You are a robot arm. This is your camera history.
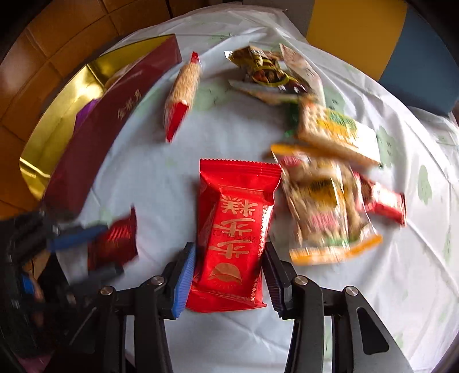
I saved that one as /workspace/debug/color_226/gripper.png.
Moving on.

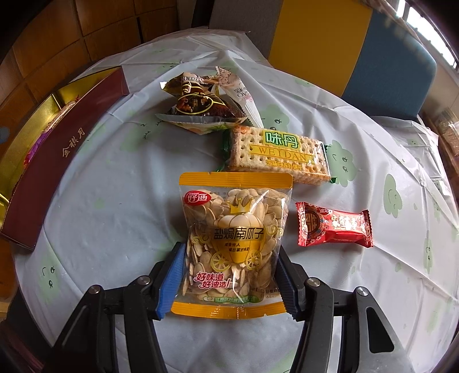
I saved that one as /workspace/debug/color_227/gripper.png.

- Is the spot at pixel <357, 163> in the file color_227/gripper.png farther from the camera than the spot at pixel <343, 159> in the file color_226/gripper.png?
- Yes.
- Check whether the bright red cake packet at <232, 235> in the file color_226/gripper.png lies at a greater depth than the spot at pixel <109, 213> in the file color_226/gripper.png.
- No.
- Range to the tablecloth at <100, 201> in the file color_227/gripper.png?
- 0.128 m.
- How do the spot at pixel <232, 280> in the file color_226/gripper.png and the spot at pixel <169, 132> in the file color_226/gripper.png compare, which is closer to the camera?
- The spot at pixel <232, 280> in the file color_226/gripper.png.
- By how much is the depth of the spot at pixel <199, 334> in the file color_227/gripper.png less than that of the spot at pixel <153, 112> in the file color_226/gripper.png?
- 0.078 m.
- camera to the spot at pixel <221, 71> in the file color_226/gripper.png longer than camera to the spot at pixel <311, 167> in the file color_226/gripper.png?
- Yes.
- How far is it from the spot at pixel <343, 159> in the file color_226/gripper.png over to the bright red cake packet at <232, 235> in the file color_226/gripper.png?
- 0.118 m.
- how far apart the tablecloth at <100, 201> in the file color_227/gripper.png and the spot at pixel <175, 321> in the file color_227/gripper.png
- 0.118 m.
